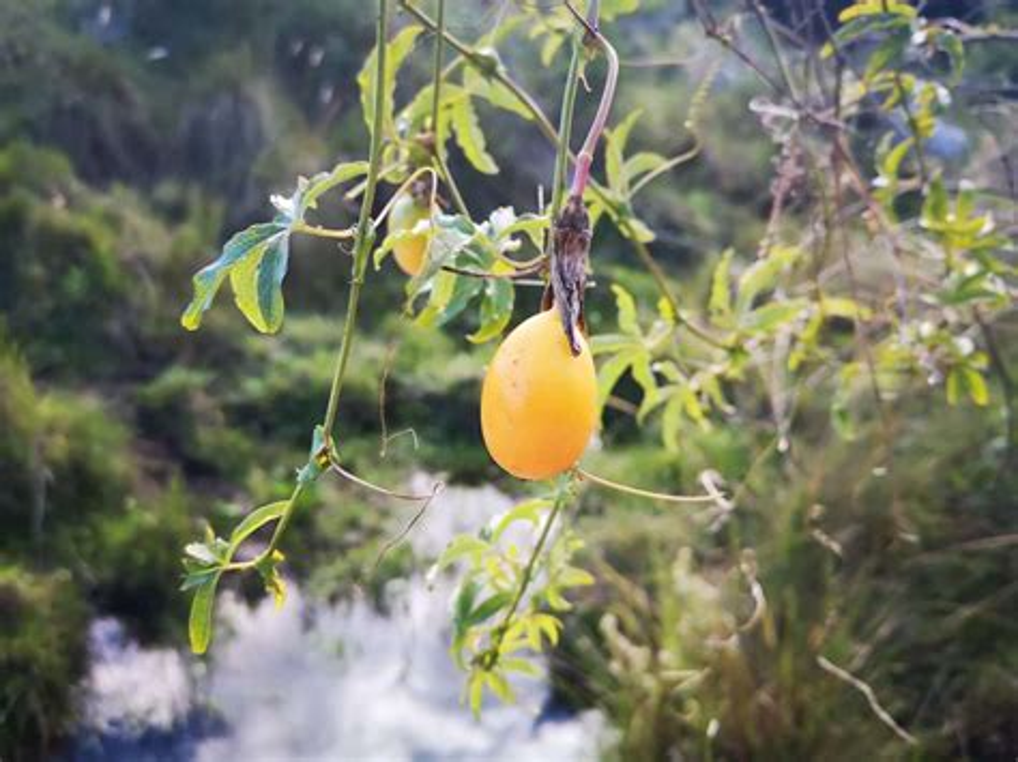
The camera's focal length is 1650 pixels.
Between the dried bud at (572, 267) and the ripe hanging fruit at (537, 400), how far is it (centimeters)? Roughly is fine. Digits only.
4

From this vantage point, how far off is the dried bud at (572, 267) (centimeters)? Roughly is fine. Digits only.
49

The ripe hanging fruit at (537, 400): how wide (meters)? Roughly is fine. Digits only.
0.03

